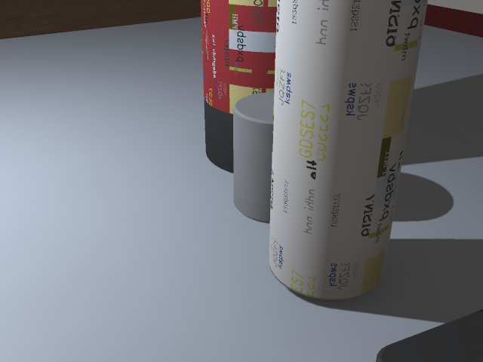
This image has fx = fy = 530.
Where along the depth axis is the spot at pixel <150, 339>, counting from the camera? [mm] No need to be exact. Answer in a sentence.
I'd say 208 mm.
Estimate the camera's range to the spot at pixel <357, 194>. [mm] No need to be exact. Tell me briefly.
199 mm, roughly.
Would you say the spot at pixel <431, 142> or the spot at pixel <24, 90> is farther from the camera? Answer in a sentence.
The spot at pixel <24, 90> is the more distant one.
Identify whichever of the spot at pixel <121, 6> and the spot at pixel <379, 90> lies farther from the camera. Tell me briefly.
The spot at pixel <121, 6>, by depth.
Tell me the distance between the camera and the spot at pixel <358, 252>. [mm] No need to be exact. Tell me briefly.
Looks like 212 mm.
dist the spot at pixel <379, 90> to the spot at pixel <357, 194>? [mm] No need to be exact. Answer in a sentence.
They're about 41 mm apart.
How much distance lies between the spot at pixel <358, 252> and the spot at pixel <121, 6>, point to point? [mm] No need to be exact. Answer in a sentence.
It's about 4343 mm.
